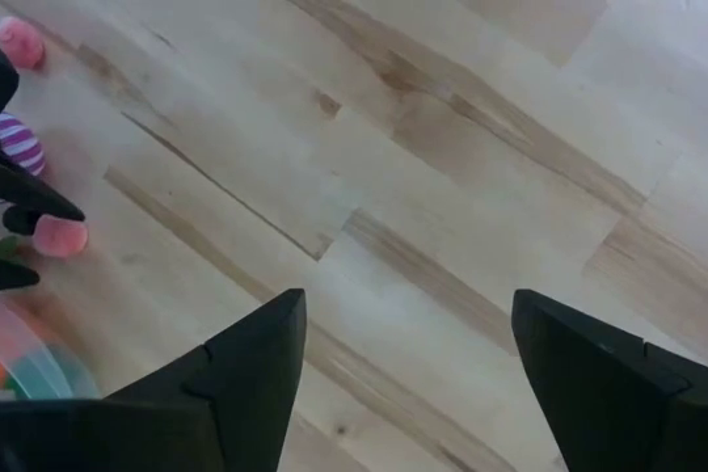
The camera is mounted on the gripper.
**what sideways move puts the gripper in line with the purple-and-white striped ball seen at [17, 138]? A rough figure will do. Reply in plain English.**
About 9 inches to the left, I think.

**How far forward, along the gripper's axis, is the purple-and-white striped ball seen at [17, 138] from the tips of the jaws? A rough figure will do. Reply in plain English.**
Looks like 7 inches.

